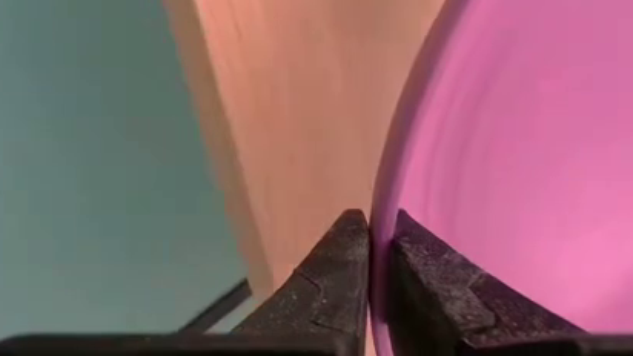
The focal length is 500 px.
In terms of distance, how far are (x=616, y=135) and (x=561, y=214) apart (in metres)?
0.025

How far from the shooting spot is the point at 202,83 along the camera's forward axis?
116mm

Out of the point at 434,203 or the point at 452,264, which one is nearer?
the point at 452,264

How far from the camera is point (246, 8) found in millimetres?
120

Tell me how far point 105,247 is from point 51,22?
109mm

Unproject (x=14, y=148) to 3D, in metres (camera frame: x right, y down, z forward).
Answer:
(-0.130, -0.013, 0.216)

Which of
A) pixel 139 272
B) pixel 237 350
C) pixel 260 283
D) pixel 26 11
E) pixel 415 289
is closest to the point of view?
pixel 237 350

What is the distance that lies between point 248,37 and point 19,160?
151 mm

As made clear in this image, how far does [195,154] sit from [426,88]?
21.5 centimetres

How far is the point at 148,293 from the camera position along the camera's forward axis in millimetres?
268

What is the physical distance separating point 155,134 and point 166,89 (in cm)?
2.5

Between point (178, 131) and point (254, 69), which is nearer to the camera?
point (254, 69)

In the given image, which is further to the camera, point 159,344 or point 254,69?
point 254,69

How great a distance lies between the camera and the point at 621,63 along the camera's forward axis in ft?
0.388

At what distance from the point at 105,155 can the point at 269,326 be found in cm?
21.0

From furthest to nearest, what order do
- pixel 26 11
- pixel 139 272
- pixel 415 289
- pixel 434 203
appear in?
pixel 139 272, pixel 26 11, pixel 434 203, pixel 415 289

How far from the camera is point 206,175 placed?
0.959ft

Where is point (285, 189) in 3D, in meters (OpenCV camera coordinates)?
(-0.008, 0.003, 0.134)

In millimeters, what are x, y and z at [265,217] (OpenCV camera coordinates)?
(-13, 10, 129)

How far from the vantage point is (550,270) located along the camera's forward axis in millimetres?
138

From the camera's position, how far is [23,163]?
219 millimetres

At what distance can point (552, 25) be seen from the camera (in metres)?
0.107

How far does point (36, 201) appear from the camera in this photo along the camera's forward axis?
0.733 ft
